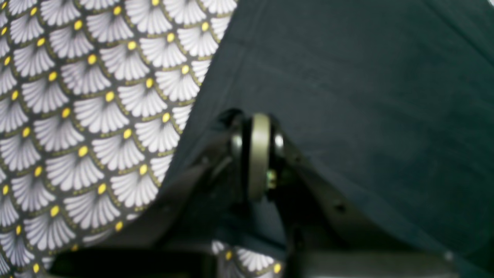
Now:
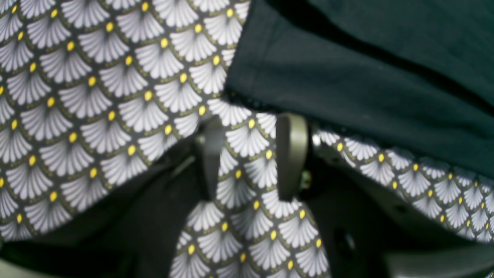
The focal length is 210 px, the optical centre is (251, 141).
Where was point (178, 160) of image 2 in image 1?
on the gripper
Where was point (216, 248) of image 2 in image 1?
out of view
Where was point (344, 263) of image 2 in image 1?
on the gripper
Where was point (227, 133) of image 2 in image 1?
hidden
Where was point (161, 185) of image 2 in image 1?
on the gripper
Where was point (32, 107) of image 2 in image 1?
out of view
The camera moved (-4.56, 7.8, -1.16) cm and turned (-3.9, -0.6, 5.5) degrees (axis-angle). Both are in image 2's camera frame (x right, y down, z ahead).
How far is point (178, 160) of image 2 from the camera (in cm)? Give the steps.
In image 1: it moves with the camera, so can't triangulate
Depth ≈ 8.2 cm
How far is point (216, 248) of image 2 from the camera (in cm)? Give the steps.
In image 1: out of view, so can't triangulate
Depth ≈ 15.3 cm
